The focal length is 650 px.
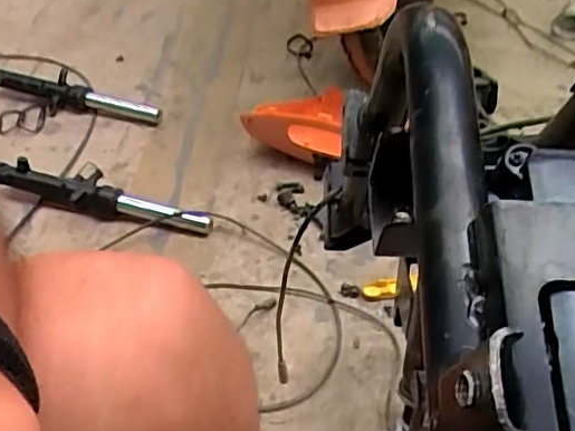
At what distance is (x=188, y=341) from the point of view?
0.261 meters

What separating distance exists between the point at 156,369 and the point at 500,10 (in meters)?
1.197

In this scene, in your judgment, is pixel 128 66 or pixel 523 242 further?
pixel 128 66

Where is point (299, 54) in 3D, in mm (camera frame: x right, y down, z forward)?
(20, -260, 1052)

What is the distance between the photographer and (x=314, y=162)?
91.4 cm

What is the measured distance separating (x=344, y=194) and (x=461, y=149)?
23.0 centimetres

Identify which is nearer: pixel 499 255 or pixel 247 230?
pixel 499 255

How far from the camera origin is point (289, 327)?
778mm

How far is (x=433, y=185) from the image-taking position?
0.551ft

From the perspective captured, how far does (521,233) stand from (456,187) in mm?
23

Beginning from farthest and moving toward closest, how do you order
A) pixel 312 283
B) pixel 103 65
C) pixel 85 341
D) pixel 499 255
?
1. pixel 103 65
2. pixel 312 283
3. pixel 85 341
4. pixel 499 255

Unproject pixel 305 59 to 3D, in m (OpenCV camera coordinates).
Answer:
(0.029, -0.249, 1.046)

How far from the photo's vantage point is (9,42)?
46.96 inches

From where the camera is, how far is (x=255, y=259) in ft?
2.722

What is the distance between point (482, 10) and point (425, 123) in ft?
3.724

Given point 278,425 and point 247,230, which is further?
point 247,230

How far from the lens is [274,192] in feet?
2.960

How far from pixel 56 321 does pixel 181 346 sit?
49 millimetres

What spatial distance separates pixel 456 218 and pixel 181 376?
142 millimetres

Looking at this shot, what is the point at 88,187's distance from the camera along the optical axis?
2.877ft

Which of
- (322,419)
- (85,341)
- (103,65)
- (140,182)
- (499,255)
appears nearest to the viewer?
(499,255)

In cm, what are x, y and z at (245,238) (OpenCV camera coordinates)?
(-5.6, 3.0, 85.2)

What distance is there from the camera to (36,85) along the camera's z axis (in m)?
1.024
